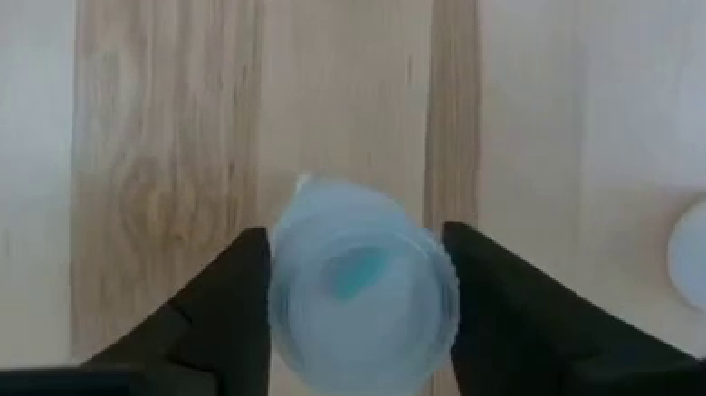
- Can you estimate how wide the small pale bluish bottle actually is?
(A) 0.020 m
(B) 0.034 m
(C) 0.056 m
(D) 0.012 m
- (B) 0.034 m
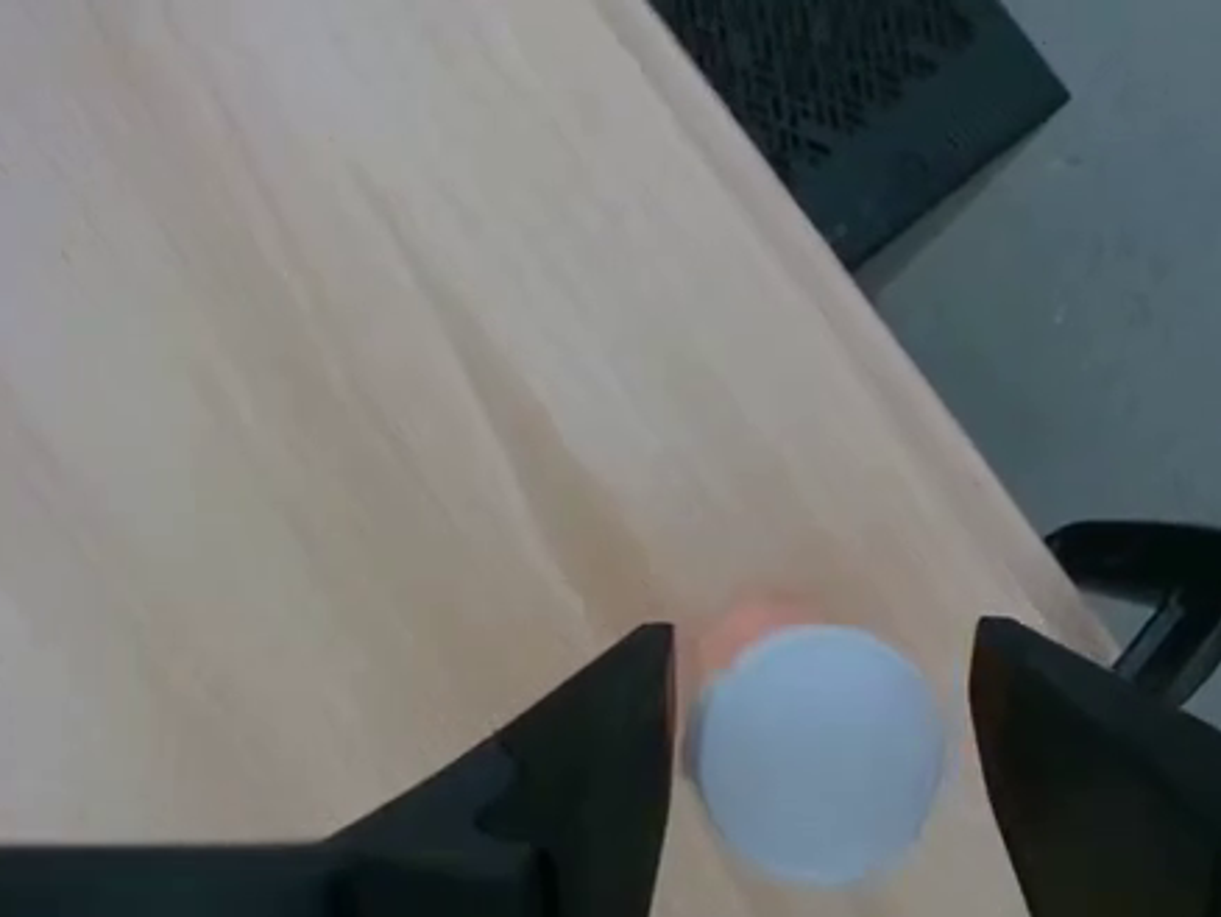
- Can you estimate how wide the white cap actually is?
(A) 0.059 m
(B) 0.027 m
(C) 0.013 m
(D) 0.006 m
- (B) 0.027 m
